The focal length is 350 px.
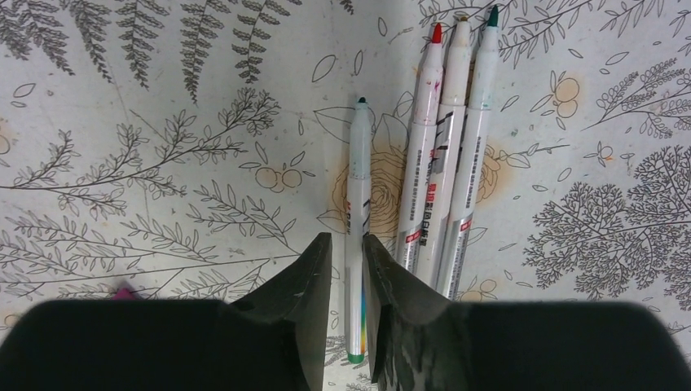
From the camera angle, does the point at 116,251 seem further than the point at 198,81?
Yes

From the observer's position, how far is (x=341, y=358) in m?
0.189

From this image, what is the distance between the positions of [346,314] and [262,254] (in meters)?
0.052

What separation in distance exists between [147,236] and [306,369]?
0.111 meters

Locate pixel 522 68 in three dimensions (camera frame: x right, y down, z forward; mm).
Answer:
(69, -52, 139)

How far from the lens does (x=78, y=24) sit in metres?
0.121

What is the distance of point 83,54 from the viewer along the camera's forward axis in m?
0.124

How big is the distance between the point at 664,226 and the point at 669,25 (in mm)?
95

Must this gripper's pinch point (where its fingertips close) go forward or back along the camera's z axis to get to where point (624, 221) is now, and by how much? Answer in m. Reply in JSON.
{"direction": "forward", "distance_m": 0.022}

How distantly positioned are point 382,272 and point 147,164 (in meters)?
0.105

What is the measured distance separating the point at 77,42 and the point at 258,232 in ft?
0.314

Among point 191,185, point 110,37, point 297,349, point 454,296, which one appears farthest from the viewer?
point 454,296

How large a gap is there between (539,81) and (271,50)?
0.106 m

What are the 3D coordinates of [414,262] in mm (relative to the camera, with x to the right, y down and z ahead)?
(30, 29, 160)

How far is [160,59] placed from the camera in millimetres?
127

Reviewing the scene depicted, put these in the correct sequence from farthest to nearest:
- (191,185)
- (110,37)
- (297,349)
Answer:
1. (191,185)
2. (110,37)
3. (297,349)

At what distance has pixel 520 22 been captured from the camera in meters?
0.132

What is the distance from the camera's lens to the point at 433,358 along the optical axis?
0.149 ft

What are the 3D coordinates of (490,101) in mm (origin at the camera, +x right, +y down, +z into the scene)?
(54, -38, 135)

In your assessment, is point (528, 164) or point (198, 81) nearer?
point (198, 81)

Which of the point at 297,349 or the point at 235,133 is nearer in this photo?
the point at 297,349

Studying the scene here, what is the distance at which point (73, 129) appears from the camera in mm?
133

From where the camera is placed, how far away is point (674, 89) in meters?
0.148

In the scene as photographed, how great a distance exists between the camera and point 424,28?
131mm

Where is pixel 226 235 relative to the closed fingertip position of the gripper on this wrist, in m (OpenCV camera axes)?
(-0.054, -0.002, 0.006)

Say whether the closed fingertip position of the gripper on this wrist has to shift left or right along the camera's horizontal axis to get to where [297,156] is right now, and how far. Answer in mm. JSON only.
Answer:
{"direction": "left", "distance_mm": 20}

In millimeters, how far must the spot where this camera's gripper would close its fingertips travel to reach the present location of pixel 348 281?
27
